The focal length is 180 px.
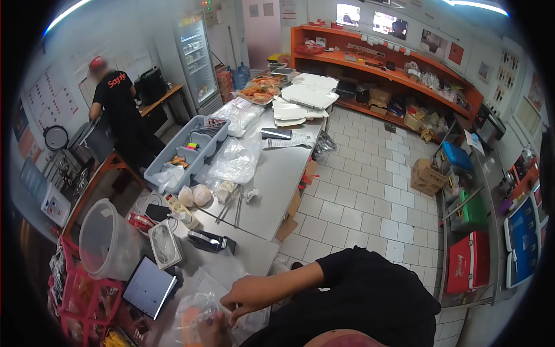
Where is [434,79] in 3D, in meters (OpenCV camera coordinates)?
(2.366, -1.395, 1.703)

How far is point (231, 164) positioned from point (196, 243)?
0.42 metres

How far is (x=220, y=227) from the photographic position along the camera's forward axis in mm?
638

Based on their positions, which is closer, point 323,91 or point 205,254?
point 205,254

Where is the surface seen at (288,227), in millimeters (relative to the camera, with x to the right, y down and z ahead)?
(52, 455, 1345)

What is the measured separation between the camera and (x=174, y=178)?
703 millimetres

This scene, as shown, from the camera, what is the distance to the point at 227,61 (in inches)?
117.27

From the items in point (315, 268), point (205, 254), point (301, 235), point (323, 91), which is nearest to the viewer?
point (315, 268)

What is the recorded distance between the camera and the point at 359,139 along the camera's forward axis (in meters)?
2.19

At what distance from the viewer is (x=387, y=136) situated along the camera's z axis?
7.399ft

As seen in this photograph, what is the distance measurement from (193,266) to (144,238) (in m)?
0.23

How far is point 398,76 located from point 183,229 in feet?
9.62

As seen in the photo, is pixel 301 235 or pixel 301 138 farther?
pixel 301 235

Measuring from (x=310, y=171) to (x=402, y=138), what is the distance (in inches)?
71.98

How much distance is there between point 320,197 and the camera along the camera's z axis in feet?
5.51

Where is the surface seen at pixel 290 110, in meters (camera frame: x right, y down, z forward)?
(0.051, -0.376, 1.087)

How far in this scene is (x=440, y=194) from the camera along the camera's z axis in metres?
1.45

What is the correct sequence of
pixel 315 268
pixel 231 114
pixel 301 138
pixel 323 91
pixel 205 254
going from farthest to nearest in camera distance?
pixel 323 91 → pixel 231 114 → pixel 301 138 → pixel 205 254 → pixel 315 268

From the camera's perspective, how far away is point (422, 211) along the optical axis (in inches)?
57.20

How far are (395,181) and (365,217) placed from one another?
2.150 feet

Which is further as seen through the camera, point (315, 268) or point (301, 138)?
point (301, 138)

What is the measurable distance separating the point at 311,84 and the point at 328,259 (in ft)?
4.42

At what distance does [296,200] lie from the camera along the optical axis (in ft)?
4.44
